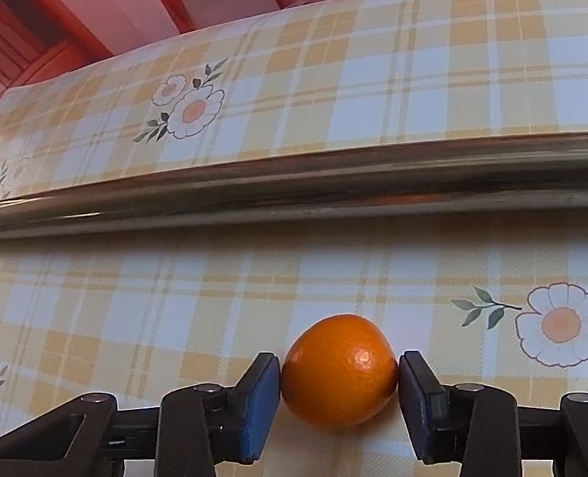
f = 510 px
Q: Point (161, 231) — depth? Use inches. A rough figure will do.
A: 10 in.
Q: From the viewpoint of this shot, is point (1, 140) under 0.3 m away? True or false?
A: False.
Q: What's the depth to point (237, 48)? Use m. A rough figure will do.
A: 0.31 m.
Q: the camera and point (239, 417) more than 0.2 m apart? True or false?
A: False.
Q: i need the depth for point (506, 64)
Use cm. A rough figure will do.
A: 21 cm.
